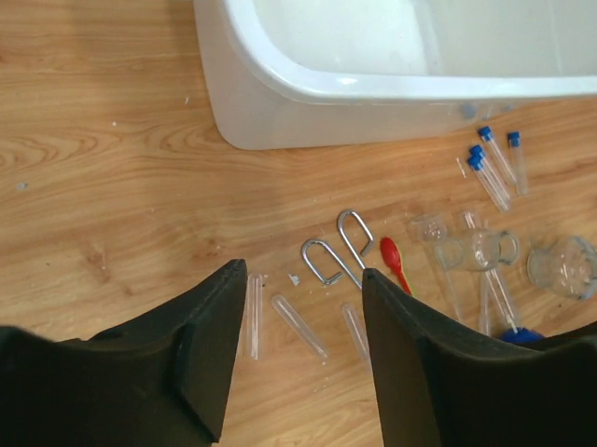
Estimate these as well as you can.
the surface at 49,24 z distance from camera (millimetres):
291
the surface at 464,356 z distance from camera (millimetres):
61
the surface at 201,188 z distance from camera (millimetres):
324
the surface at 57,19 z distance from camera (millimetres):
294
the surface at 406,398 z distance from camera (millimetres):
86
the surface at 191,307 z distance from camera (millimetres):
96
